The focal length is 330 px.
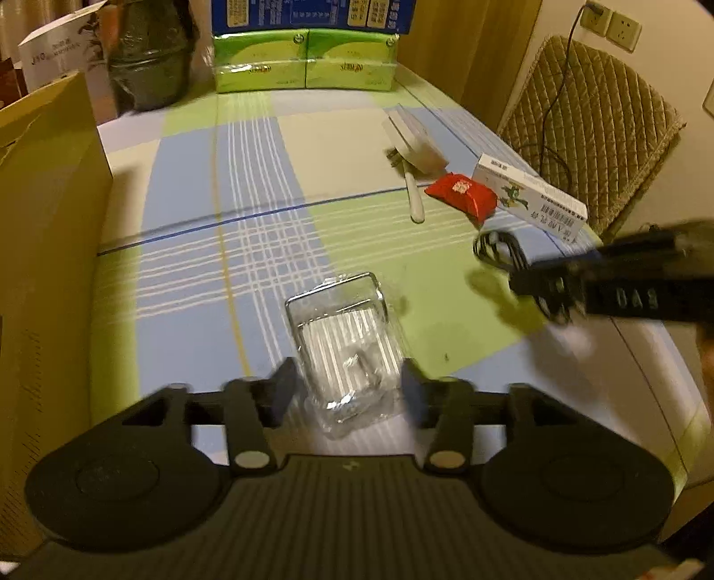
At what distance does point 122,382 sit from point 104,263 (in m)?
0.108

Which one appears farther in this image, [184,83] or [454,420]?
[184,83]

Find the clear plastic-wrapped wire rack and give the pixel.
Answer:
(346, 338)

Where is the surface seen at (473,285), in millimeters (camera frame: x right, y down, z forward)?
(94, 1, 244)

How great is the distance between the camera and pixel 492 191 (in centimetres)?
28.8

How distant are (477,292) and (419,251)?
56 millimetres

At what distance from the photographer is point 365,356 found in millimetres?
155

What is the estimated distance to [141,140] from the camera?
320 mm

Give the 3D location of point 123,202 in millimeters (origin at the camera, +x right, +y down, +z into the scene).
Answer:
(-215, -77, 255)

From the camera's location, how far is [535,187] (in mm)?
280

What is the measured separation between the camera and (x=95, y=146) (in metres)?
0.219

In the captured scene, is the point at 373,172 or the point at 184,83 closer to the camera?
the point at 373,172

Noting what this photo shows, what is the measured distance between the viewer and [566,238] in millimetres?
289

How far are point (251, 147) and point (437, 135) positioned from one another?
8.97 inches

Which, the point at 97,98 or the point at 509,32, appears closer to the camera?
the point at 97,98

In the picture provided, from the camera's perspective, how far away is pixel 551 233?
295 mm

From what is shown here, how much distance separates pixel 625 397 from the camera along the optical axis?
19.0 cm

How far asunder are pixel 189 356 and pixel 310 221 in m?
0.141
